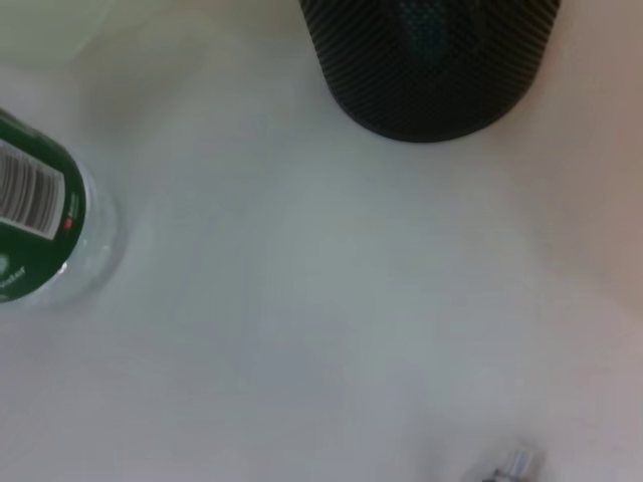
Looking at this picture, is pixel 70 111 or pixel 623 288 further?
pixel 70 111

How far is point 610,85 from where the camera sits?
21.0 centimetres

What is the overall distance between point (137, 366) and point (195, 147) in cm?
8.3

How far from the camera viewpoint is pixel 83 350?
0.22 meters

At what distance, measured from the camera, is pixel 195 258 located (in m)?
0.22

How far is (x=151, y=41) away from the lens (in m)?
0.24

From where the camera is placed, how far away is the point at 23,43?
0.25 m

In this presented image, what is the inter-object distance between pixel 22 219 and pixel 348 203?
0.338 ft

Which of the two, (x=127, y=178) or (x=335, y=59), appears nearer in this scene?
(x=335, y=59)

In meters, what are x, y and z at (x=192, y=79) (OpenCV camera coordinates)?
(-0.053, -0.063, 0.238)

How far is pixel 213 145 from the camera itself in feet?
0.76

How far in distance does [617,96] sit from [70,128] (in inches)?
7.97

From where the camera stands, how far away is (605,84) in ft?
0.69

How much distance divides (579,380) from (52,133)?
0.21 meters

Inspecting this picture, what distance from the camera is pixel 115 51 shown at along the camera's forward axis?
0.25 meters

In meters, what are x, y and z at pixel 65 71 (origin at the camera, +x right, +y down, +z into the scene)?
(-0.106, -0.069, 0.248)
